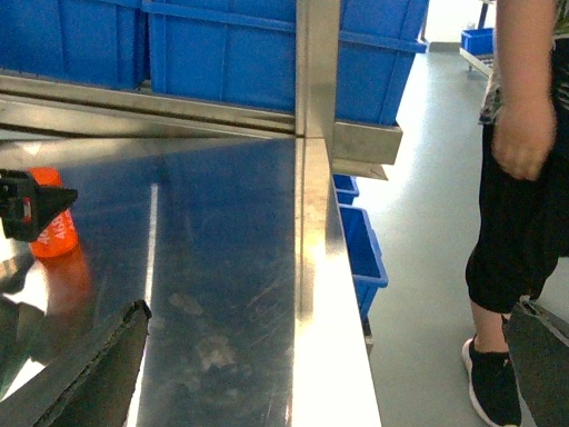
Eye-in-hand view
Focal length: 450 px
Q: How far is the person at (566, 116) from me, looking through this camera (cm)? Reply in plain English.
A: The person at (566, 116) appears at a camera distance of 74.2 centimeters.
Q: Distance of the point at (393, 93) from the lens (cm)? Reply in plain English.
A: In camera coordinates, the point at (393, 93) has a depth of 80.1 centimeters.
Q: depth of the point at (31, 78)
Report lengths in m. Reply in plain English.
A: Looking through the camera, the point at (31, 78) is about 0.766 meters away.
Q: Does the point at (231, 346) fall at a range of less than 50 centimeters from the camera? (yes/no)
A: Yes
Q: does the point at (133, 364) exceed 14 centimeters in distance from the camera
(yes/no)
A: No
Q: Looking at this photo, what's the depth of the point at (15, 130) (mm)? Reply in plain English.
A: Seen from the camera, the point at (15, 130) lies at a depth of 779 millimeters.
